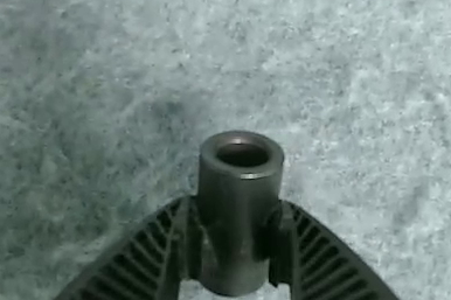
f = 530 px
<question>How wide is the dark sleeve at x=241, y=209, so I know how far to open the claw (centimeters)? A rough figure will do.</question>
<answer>2 centimeters</answer>
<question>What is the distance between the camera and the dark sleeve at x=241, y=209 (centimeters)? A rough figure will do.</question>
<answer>12 centimeters</answer>
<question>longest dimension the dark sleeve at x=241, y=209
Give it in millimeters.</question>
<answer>41 millimeters</answer>
